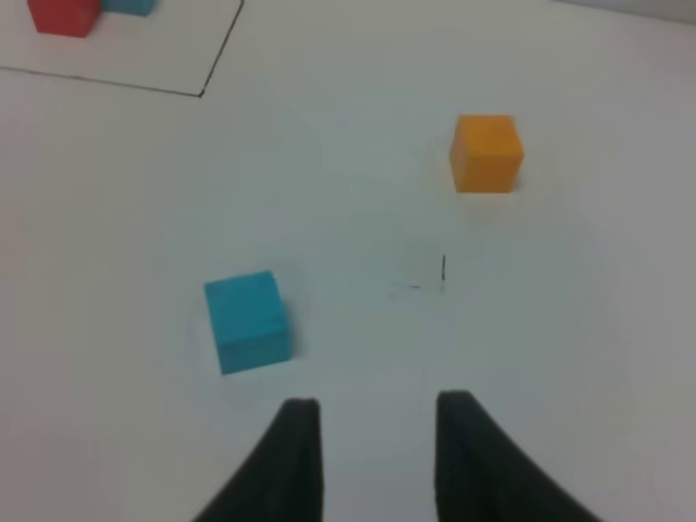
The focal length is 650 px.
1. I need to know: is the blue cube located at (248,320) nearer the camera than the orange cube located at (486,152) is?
Yes.
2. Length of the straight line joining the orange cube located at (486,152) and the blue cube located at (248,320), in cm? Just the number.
21
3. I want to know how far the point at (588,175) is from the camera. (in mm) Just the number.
501
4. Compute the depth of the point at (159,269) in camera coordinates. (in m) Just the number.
0.43
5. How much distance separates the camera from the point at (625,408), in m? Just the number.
0.38
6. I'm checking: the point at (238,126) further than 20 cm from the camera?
Yes.
